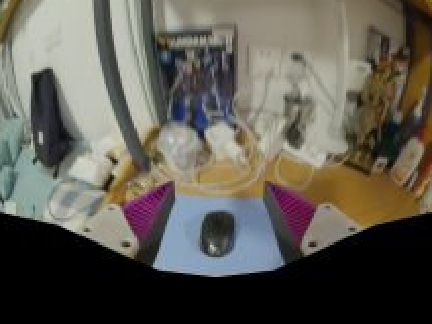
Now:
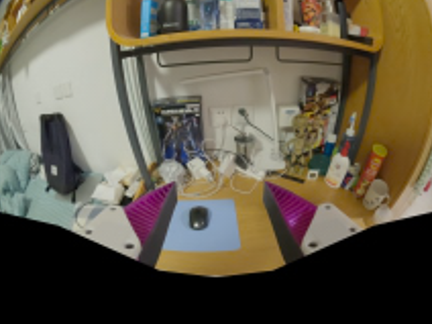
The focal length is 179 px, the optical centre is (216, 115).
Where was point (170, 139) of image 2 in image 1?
[180, 90]
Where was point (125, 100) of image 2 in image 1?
[102, 10]
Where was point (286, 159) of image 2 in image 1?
[348, 140]
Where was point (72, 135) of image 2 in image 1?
[61, 93]
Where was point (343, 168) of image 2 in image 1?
[416, 158]
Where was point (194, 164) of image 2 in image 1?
[217, 133]
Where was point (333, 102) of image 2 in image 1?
[402, 69]
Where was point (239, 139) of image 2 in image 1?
[291, 99]
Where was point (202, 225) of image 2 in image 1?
[224, 248]
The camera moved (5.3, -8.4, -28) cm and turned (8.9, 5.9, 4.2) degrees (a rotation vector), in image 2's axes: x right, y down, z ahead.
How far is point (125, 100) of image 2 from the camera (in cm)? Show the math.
Same point in image 1: (102, 10)
Lens distortion: too large to triangulate
Depth by eye ≈ 49.3 cm
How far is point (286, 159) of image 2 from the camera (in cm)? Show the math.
Same point in image 1: (348, 140)
Lens distortion: too large to triangulate
Depth by eye ≈ 71.9 cm
